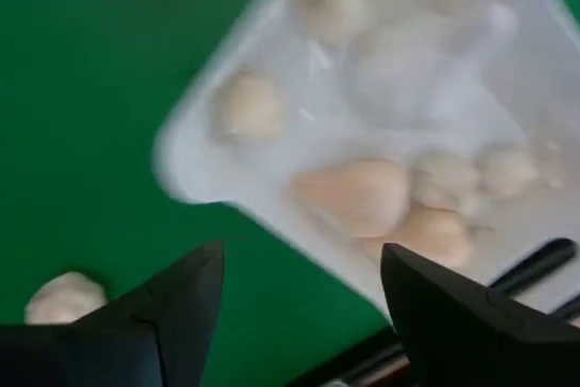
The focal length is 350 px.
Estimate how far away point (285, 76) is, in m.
0.187
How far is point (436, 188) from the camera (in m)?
0.202
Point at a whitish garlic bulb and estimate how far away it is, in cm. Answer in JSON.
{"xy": [357, 191], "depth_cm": 20.8}
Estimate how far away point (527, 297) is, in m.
0.191
